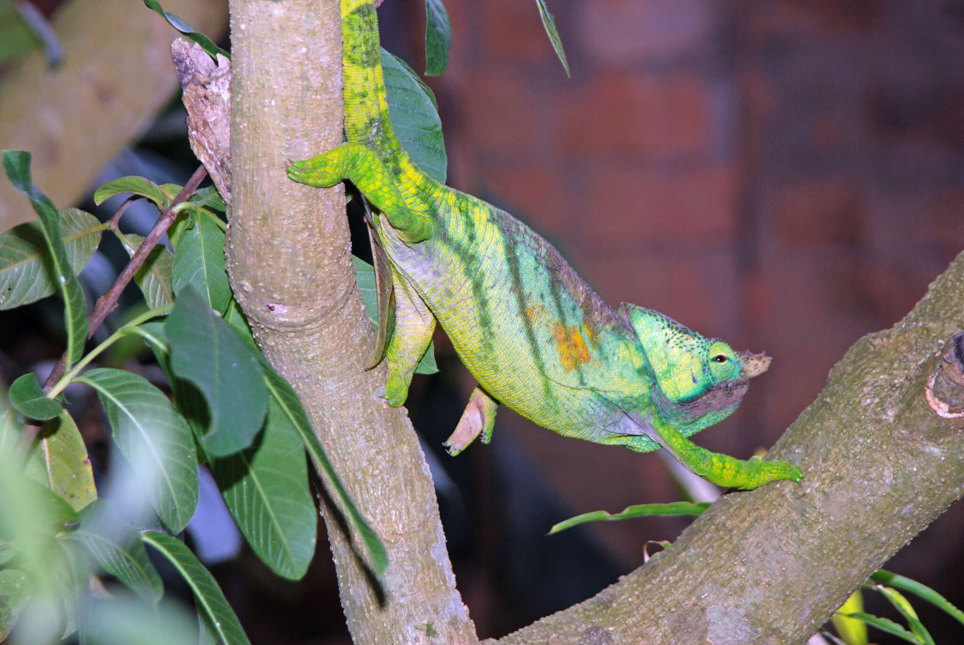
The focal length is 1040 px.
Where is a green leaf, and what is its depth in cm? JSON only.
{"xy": [325, 466], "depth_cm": 57.7}
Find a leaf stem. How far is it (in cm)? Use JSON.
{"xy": [119, 286], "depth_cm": 67.3}
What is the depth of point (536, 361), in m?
0.793
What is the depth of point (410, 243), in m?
0.722
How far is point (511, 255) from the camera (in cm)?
76.2
